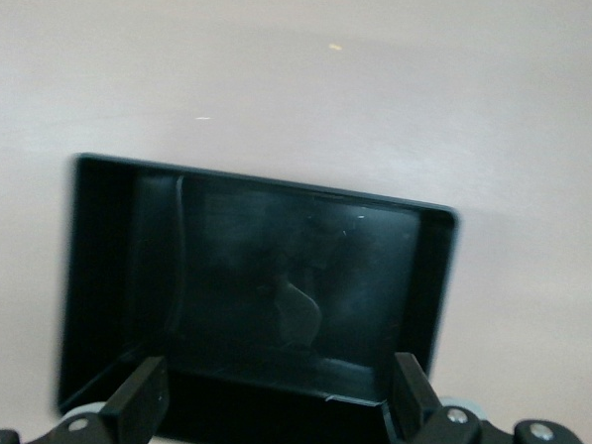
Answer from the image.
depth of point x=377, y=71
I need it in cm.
38.5 cm
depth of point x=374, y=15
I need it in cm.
38.1 cm
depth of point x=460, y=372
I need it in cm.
40.9 cm
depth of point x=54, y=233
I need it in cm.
43.7 cm
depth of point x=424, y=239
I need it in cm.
39.1 cm
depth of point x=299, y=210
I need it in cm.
40.3 cm
